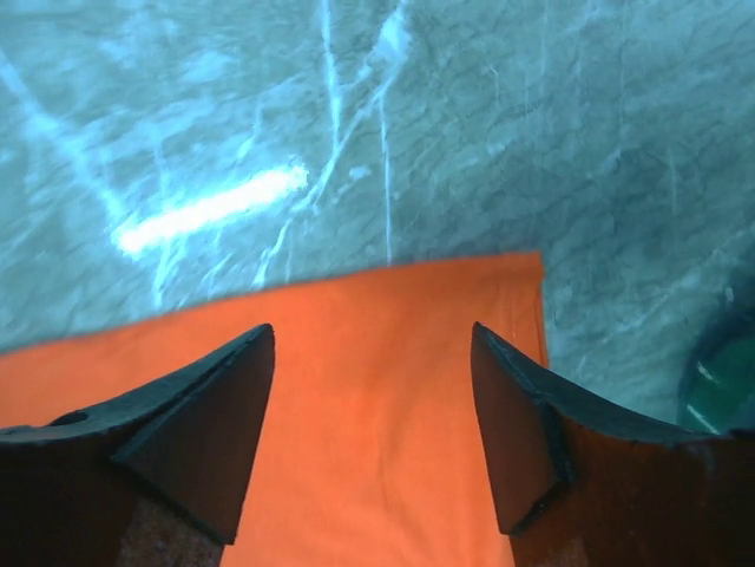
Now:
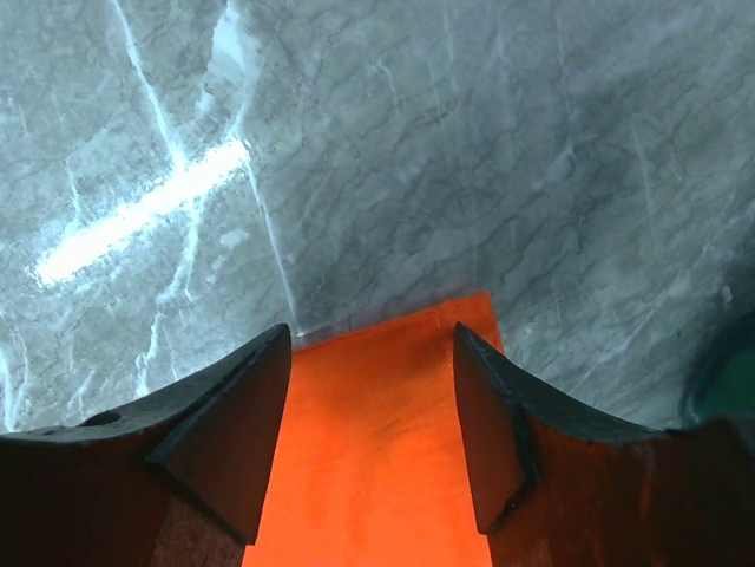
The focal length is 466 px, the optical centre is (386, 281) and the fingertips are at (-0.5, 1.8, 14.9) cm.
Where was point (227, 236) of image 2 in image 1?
[354, 170]
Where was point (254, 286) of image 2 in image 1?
[364, 212]
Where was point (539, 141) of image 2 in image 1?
[596, 142]
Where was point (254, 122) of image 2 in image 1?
[394, 91]
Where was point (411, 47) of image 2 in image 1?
[515, 59]
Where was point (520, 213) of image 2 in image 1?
[573, 194]
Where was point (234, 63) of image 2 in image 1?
[391, 48]
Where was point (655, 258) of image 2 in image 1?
[673, 251]
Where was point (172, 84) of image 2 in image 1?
[346, 55]
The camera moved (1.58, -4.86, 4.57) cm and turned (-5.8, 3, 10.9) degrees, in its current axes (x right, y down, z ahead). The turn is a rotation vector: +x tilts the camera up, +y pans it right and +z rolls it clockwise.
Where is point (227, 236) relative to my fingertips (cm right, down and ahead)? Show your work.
Same point in image 1: (354, 170)
Lens distortion: small
Without the rotation = (354, 170) rotated by (5.8, -3, -10.9) degrees = (302, 129)
Disparity in y = 129 - 236 = -107 px
Pixels from centre = 129 - 281 = -152 px
Depth = (focal length * move down - pixels from centre * move ahead) / disparity = (466 * (-4.86) - (-152) * 4.57) / (-107) = (-2264.76 - (-694.64)) / (-107) = -1570.12 / (-107) = 14.7 cm
Right of the camera = (x - centre x) * depth / focal length = (227 - 386) * 14.7 / 466 = -5.0 cm
Down from the camera = (y - centre y) * depth / focal length = (236 - 281) * 14.7 / 466 = -1.4 cm
Offset = (right, down, depth) - fingertips = (-5.0, -1.4, 14.7) - (-0.5, 1.8, 14.9) = (-4.5, -3.2, -0.2) cm
Would closing now pinch that exact spot? no
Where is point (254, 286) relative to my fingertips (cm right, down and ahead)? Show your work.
Same point in image 1: (364, 212)
Lens distortion: small
Without the rotation = (364, 212) rotated by (5.8, -3, -10.9) degrees = (321, 171)
Disparity in y = 171 - 286 = -115 px
Pixels from centre = 171 - 281 = -110 px
Depth = (focal length * move down - pixels from centre * move ahead) / disparity = (466 * (-4.86) - (-110) * 4.57) / (-115) = (-2264.76 - (-502.7)) / (-115) = -1762.06 / (-115) = 15.3 cm
Right of the camera = (x - centre x) * depth / focal length = (254 - 386) * 15.3 / 466 = -4.3 cm
Down from the camera = (y - centre y) * depth / focal length = (286 - 281) * 15.3 / 466 = 0.2 cm
Offset = (right, down, depth) - fingertips = (-4.3, 0.2, 15.3) - (-0.5, 1.8, 14.9) = (-3.8, -1.6, 0.4) cm
Would closing now pinch that exact spot? maybe
